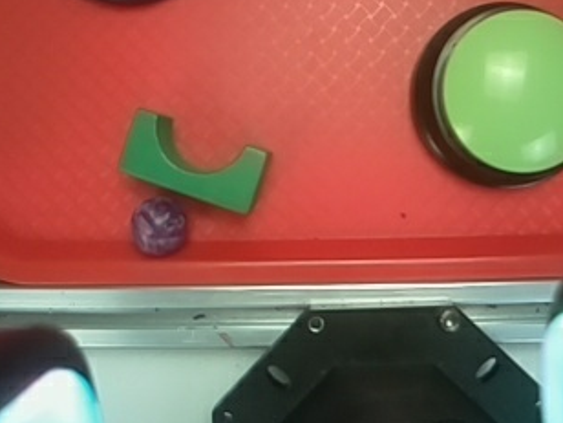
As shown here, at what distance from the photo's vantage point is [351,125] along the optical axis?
0.283 m

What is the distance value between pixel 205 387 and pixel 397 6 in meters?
0.207

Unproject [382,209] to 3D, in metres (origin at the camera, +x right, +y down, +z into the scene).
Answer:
(0.048, 0.000, 0.286)

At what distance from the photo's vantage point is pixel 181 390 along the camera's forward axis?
0.308 metres

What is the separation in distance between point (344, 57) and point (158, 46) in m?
0.089

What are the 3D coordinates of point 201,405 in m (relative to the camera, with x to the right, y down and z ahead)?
(-0.039, 0.095, 0.307)

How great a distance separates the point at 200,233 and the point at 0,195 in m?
0.100

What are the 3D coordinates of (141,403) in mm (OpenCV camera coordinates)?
(-69, 94, 310)

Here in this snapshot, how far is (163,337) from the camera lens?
30.6 centimetres

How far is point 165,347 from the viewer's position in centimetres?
30.7

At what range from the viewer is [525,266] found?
0.899 ft

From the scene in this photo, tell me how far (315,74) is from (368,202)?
6.6cm

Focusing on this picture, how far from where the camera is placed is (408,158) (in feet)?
0.929

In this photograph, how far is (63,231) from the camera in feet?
0.985

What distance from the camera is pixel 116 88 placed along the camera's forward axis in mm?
290

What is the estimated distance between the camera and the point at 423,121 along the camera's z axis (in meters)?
0.269

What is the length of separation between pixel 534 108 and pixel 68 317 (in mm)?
238
